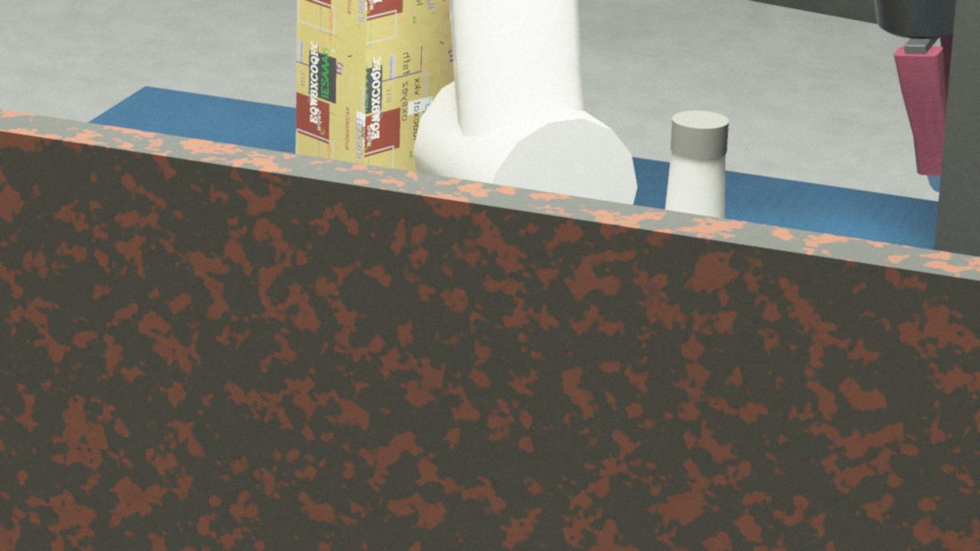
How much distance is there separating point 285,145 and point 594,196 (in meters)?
0.49

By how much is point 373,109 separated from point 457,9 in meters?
0.11

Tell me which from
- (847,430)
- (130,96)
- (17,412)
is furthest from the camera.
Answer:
(130,96)

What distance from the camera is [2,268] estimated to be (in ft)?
3.44

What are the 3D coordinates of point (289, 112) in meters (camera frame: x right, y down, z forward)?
(-0.153, -0.125, 2.359)

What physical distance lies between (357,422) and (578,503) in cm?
7.9

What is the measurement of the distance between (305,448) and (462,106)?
83.6 centimetres

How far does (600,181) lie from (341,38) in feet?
0.62

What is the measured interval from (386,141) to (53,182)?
35.46 inches

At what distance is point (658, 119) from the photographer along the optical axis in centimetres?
435.4

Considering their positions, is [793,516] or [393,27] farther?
[393,27]

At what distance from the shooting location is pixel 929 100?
196.0 centimetres

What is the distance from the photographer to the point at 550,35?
181.8 cm

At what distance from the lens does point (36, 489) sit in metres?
1.07

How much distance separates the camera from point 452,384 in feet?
3.29

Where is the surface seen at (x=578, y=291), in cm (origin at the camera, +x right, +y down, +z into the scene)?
(2.8, 0.5, 97.7)

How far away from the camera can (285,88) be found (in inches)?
174.46

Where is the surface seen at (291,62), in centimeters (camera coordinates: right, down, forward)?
(-29.2, -31.3, 454.8)

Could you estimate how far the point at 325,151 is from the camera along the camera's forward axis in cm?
194.1

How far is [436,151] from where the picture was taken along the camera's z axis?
6.179ft

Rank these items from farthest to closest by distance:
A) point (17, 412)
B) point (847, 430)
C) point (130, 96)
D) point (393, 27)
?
1. point (130, 96)
2. point (393, 27)
3. point (17, 412)
4. point (847, 430)

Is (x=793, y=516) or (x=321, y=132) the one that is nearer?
(x=793, y=516)
